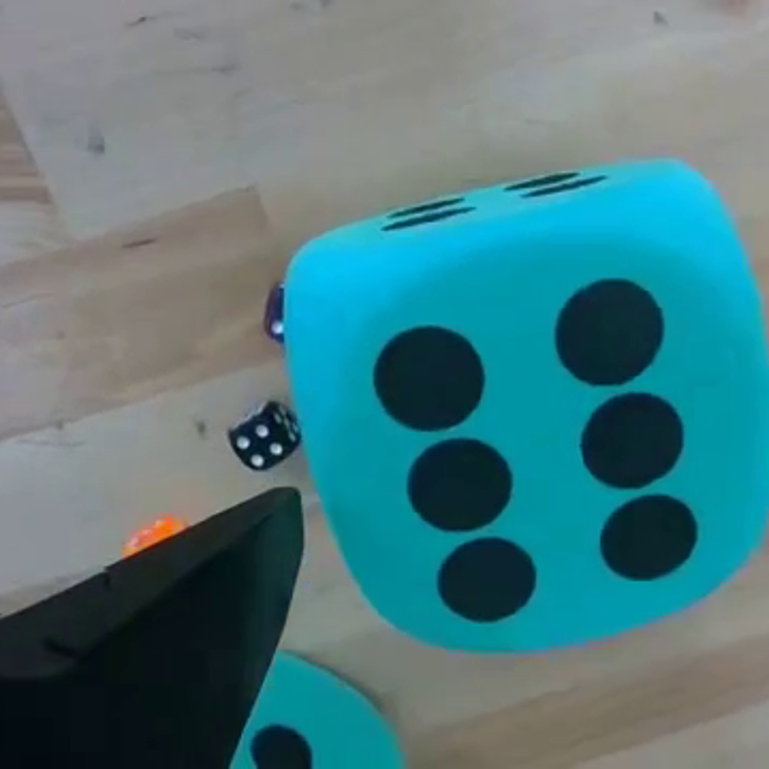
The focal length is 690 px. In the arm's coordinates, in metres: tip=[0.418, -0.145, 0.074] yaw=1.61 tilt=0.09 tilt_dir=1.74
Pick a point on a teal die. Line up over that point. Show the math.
Teal die: at (524, 396)
Going straight down, the gripper lands at: (546, 500)
Gap right in the image ≈ -0.004 m
Gap up in the image ≈ 0.018 m
Image right, in the arm's axes = (cos(yaw), sin(yaw)) = (cos(1.61), sin(1.61)) = (-0.039, 0.999)
Image up, in the arm's axes = (-sin(yaw), cos(yaw)) = (-0.999, -0.039)
Move = gap right × image right + gap up × image up = -0.004 × (-0.039, 0.999) + 0.018 × (-0.999, -0.039) = (-0.018, -0.005) m
New position = tip + move = (0.418, -0.145) + (-0.018, -0.005) = (0.400, -0.150) m
Distance to move = √((-0.018)² + (-0.005)²) = 0.019 m
Lined up already (within 0.02 m)? 0.019 < 0.02, so yes
